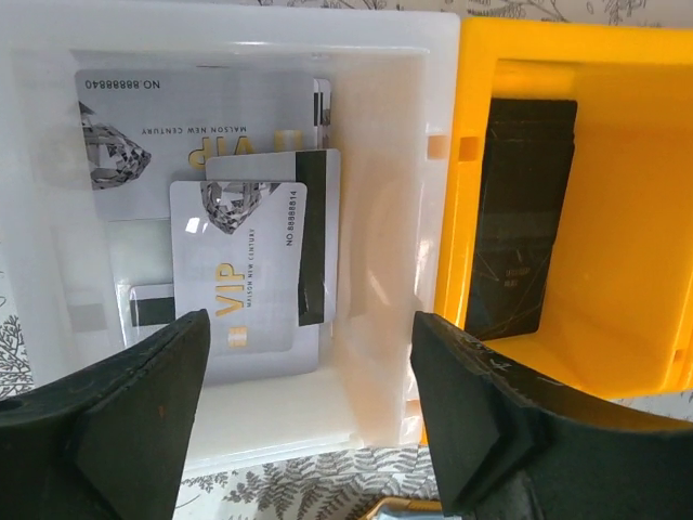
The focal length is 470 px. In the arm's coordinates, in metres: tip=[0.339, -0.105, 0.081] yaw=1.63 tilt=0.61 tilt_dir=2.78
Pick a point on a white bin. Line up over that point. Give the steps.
White bin: pixel (35, 29)
Going straight down, the gripper lands at: (275, 265)
Gap right in the picture ≈ -0.065 m
Gap up in the picture ≈ 0.081 m
Picture right, in the arm's axes = (cos(yaw), sin(yaw)) = (cos(1.63), sin(1.63)) = (-0.059, 0.998)
Picture up, in the arm's axes = (-sin(yaw), cos(yaw)) = (-0.998, -0.059)
Move = gap right × picture right + gap up × picture up = -0.065 × (-0.059, 0.998) + 0.081 × (-0.998, -0.059) = (-0.077, -0.070) m
Goal = tip + move = (0.339, -0.105) + (-0.077, -0.070) = (0.262, -0.175) m
Distance to move = √((-0.077)² + (-0.070)²) = 0.104 m
Lined up before moving (within 0.02 m)? 0.104 ≥ 0.02, so no
